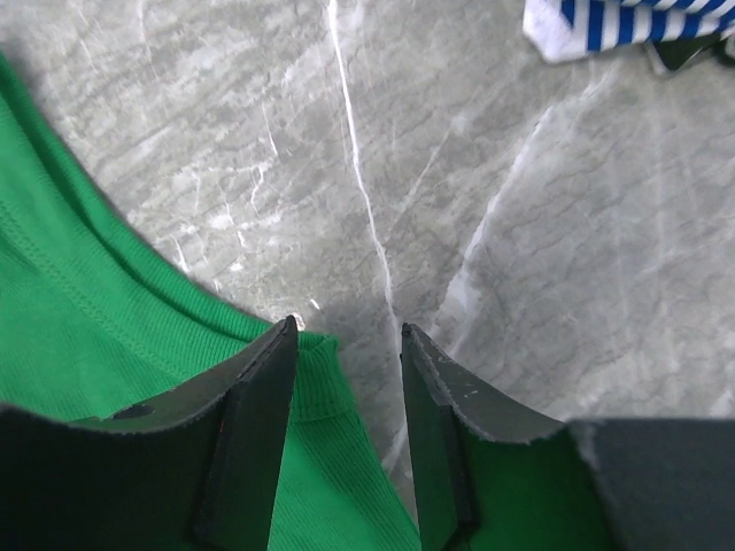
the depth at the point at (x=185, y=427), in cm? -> 6.4
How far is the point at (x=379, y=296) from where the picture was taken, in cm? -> 17.1
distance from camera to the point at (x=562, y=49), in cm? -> 16.6
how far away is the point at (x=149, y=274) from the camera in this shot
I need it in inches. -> 6.8
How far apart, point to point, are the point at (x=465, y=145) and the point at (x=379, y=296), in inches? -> 2.6
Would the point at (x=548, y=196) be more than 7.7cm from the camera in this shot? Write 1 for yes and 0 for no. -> 1
